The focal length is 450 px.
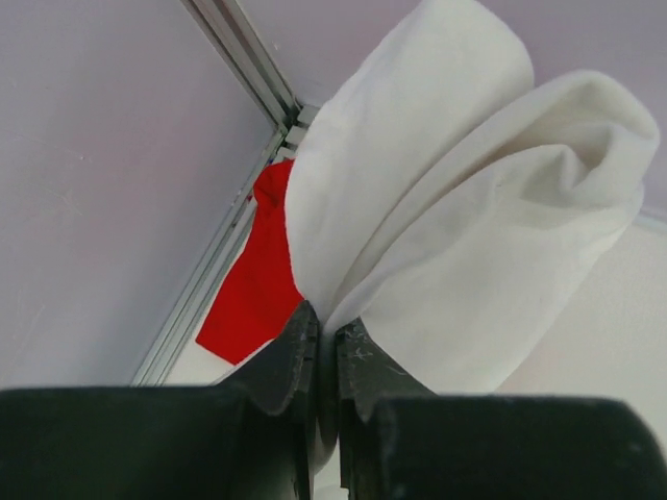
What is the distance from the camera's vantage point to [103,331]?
46.0 centimetres

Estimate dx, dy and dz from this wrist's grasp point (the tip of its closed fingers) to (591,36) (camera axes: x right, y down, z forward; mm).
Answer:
(151, -140, 106)

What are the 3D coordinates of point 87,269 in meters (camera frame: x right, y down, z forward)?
(-0.230, 0.017, 0.412)

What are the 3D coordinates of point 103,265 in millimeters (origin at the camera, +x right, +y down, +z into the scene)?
(-221, 14, 426)

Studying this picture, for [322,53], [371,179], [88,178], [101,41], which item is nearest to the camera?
[371,179]

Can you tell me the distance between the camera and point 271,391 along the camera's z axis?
77mm

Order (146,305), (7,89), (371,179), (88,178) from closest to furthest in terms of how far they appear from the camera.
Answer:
(371,179) < (7,89) < (88,178) < (146,305)

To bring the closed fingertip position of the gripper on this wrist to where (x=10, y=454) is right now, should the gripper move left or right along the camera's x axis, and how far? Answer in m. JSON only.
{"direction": "left", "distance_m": 0.018}

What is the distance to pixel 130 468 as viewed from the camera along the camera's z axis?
0.031m

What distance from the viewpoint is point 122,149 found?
0.392 metres

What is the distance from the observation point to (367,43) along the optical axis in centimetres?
36.8

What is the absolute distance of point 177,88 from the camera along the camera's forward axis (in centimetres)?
41.5

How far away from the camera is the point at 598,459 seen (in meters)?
0.031

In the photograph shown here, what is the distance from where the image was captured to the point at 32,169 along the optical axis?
13.11 inches

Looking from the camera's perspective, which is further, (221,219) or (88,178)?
(221,219)

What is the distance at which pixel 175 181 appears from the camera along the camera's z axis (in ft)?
1.512

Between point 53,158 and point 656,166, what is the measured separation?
455mm

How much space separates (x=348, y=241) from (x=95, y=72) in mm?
310

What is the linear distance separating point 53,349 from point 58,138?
20.2 centimetres

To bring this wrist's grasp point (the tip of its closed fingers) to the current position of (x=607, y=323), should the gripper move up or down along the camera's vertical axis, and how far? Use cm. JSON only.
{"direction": "down", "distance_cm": 4.2}

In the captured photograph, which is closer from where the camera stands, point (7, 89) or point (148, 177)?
point (7, 89)

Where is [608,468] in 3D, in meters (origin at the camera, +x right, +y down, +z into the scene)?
(0.019, 0.015, 0.031)

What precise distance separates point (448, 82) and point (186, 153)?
14.22 inches

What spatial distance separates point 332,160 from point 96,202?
1.066 ft

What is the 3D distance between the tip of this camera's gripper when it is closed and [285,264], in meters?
0.291

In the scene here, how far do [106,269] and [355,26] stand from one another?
12.47 inches

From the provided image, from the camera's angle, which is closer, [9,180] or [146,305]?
[9,180]
